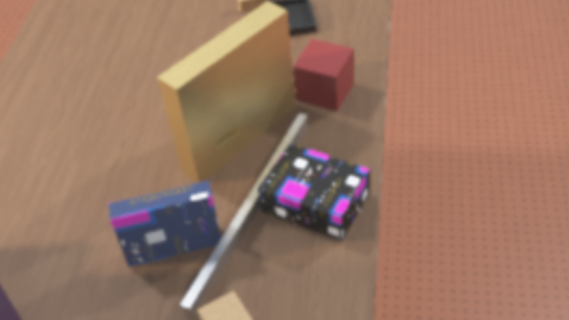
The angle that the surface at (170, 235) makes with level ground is 90°.
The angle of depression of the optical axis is 47°.
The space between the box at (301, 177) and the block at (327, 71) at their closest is 11 cm.
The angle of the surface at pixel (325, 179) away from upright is 90°.
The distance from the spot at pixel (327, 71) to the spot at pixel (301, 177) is 16 cm.
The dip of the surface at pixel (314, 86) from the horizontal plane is 90°.
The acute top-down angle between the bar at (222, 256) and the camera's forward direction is 29°.
